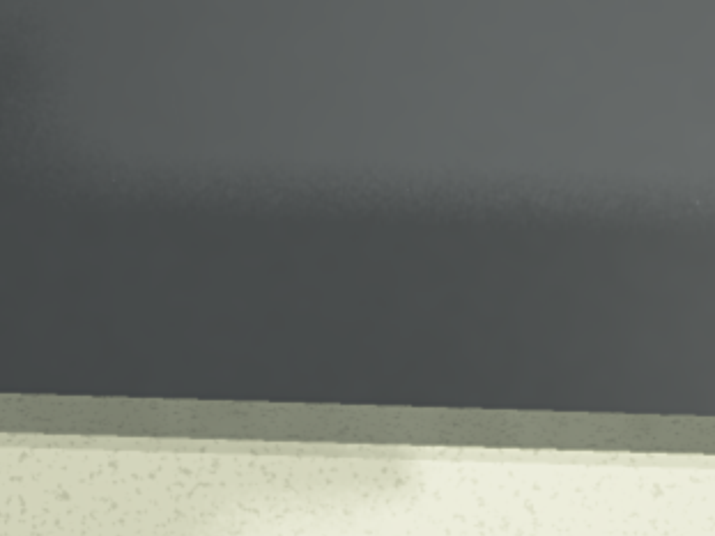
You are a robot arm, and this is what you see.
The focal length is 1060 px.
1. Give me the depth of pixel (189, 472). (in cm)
Roughly 19.3 centimetres.
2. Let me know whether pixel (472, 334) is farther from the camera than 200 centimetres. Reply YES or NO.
NO.
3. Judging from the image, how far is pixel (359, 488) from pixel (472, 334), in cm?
I get 92.9 centimetres.
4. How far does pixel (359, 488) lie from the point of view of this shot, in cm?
Roughly 19.3 centimetres.
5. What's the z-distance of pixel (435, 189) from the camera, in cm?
It's 109.2 centimetres away.
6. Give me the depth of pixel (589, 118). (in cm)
About 108.0 centimetres.
